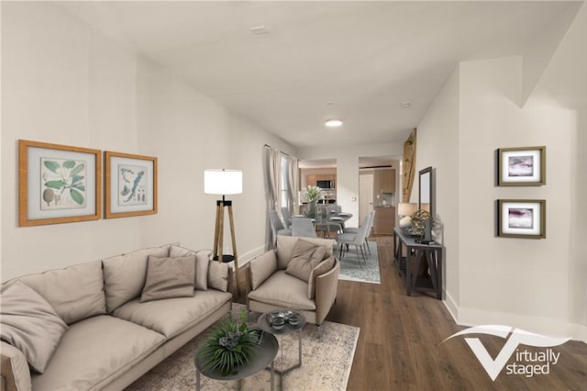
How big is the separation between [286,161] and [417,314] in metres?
5.02

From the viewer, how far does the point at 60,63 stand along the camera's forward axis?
1955mm

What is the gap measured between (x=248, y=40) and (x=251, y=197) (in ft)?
9.98

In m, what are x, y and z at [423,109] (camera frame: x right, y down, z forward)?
(2.15, -1.42, 4.17)

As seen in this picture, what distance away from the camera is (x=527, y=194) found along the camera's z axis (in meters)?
2.42

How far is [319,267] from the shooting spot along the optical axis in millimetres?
2355

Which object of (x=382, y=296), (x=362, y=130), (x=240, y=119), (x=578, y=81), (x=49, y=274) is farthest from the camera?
(x=362, y=130)

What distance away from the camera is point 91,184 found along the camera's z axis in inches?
85.5

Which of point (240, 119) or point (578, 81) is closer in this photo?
point (578, 81)

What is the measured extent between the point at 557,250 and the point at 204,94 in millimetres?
4351

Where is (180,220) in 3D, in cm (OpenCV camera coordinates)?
(-141, 31, 312)

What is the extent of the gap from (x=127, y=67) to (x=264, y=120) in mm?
2685

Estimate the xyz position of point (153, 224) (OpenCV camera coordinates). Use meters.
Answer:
(-1.53, 0.32, 2.76)

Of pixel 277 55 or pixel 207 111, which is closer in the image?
pixel 277 55

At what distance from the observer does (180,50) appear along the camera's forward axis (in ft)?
8.18

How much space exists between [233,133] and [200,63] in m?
1.59

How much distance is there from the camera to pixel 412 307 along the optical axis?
2.94 meters

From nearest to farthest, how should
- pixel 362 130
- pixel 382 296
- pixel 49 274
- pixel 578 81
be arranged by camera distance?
pixel 49 274 → pixel 578 81 → pixel 382 296 → pixel 362 130

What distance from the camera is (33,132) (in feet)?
5.90

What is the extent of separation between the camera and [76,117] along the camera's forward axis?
2.06 meters

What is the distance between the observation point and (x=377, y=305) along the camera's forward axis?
302 centimetres

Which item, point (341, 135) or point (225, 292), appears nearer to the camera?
point (225, 292)

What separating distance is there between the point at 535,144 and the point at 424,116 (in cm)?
226
